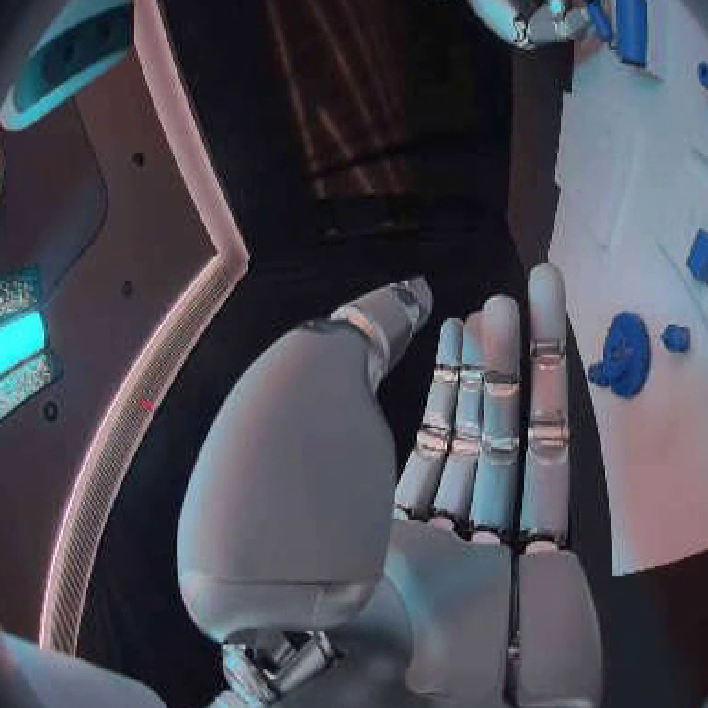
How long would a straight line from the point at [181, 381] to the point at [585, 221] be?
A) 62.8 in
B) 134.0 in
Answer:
A
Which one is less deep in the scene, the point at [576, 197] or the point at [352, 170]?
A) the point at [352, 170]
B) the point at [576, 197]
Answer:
B
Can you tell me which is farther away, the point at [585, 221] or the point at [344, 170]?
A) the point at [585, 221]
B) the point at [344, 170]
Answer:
B
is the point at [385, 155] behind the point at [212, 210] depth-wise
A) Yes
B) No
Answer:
B
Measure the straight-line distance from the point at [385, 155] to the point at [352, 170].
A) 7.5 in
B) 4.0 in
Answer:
A
